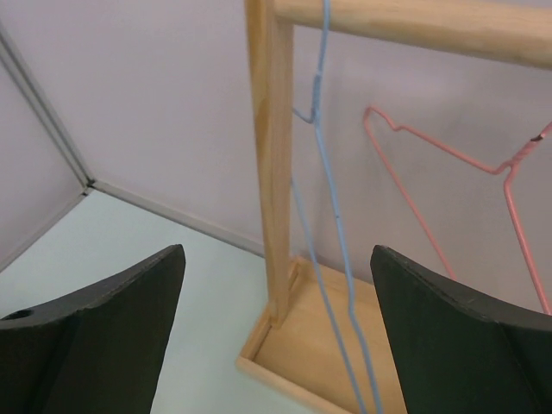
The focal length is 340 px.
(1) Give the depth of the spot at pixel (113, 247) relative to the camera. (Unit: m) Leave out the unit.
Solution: 0.766
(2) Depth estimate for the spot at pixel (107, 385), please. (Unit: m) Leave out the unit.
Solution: 0.083
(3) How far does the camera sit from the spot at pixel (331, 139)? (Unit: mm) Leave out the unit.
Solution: 463
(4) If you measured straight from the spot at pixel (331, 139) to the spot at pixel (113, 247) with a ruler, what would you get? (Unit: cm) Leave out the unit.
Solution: 57.3
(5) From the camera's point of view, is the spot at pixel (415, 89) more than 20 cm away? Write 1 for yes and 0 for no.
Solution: 1
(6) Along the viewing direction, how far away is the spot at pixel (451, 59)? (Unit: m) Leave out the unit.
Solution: 0.328
